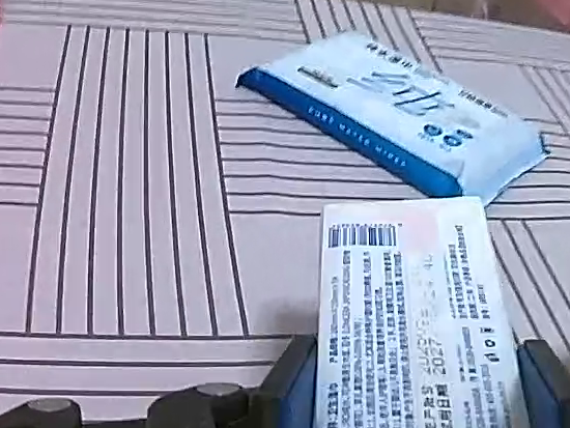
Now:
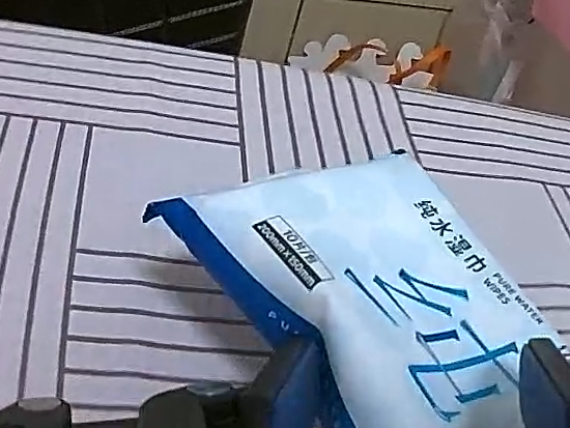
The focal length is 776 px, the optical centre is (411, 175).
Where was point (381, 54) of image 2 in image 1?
hidden
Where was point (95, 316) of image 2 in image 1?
[235, 133]
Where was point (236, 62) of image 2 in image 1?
out of view
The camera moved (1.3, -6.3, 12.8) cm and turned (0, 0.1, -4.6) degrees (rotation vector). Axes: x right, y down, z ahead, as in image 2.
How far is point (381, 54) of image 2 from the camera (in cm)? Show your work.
Same point in image 1: hidden, so can't triangulate
Depth by eye ≈ 125.8 cm
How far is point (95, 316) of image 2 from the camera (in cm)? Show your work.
Same point in image 1: (235, 133)
Lens distortion: too large to triangulate
Depth by eye ≈ 19.9 cm
